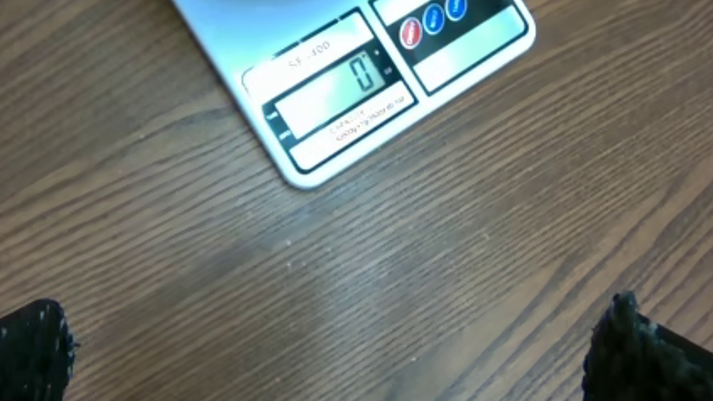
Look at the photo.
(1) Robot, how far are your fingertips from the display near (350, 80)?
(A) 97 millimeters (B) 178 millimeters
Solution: B
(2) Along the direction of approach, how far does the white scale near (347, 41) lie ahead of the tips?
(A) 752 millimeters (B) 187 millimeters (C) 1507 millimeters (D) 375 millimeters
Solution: B
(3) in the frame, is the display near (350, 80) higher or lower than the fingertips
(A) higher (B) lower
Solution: A
